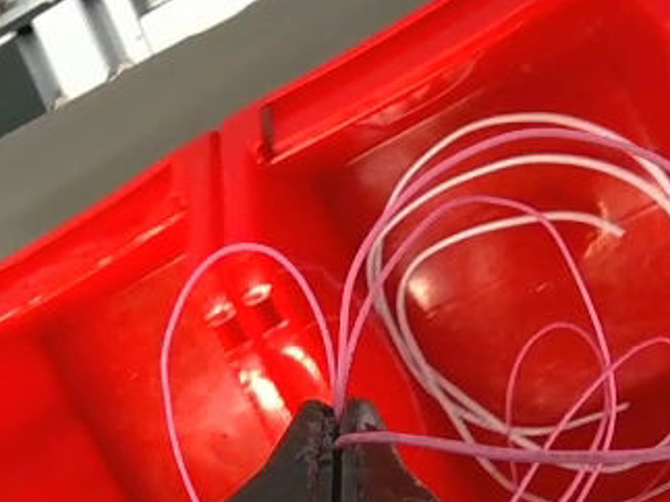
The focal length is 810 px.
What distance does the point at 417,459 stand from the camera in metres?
0.236

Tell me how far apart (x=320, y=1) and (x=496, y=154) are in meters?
0.075

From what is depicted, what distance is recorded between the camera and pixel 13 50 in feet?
1.022

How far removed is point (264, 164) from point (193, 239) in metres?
0.033

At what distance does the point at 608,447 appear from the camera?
0.255m

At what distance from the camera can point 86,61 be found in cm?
30.5

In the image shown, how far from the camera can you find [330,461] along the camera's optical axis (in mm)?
108

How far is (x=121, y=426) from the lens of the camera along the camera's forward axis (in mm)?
295

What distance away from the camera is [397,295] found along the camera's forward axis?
266 millimetres

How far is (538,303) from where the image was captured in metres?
0.257

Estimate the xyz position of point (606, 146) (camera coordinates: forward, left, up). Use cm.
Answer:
(24.3, -8.1, 3.1)

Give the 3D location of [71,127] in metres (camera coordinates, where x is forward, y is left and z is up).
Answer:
(0.289, 0.093, 0.043)

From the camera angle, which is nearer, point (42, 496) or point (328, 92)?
point (328, 92)

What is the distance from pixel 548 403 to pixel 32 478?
0.564ft

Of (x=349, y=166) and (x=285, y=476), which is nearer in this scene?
(x=285, y=476)

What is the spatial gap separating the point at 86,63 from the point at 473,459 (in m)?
0.199

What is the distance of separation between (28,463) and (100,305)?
2.35 inches

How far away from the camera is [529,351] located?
259mm

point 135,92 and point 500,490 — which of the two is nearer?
point 500,490

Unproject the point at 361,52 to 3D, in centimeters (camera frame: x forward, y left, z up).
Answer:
(23.2, -0.8, 5.5)

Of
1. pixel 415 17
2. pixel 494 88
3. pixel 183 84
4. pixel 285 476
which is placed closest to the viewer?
pixel 285 476

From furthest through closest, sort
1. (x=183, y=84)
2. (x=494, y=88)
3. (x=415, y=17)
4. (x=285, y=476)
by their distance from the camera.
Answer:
(x=183, y=84) > (x=494, y=88) > (x=415, y=17) > (x=285, y=476)

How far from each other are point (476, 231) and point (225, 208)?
8.6cm
